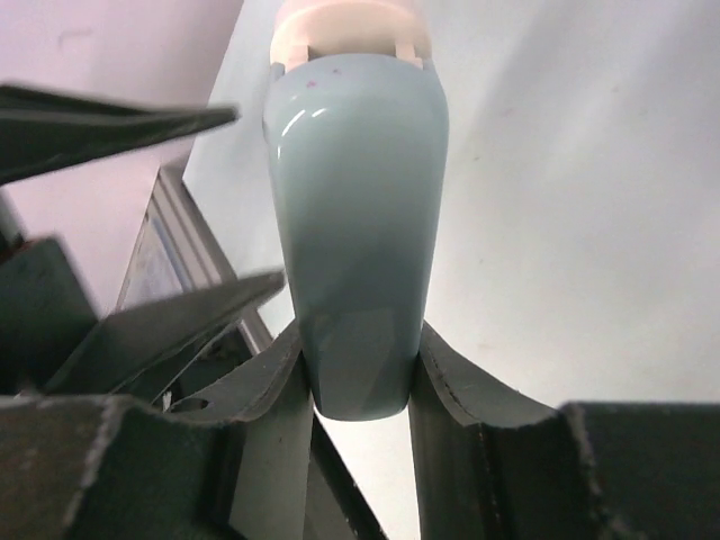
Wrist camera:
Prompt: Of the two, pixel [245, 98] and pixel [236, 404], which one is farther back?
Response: pixel [245, 98]

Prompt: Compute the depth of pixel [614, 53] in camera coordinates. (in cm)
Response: 19.1

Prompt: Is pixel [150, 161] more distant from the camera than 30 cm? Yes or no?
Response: Yes

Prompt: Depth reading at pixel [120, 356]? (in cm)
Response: 14.9

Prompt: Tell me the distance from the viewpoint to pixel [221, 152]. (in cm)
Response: 44.3

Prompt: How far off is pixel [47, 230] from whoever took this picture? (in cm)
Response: 52.4

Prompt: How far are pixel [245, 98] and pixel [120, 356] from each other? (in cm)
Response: 32.4

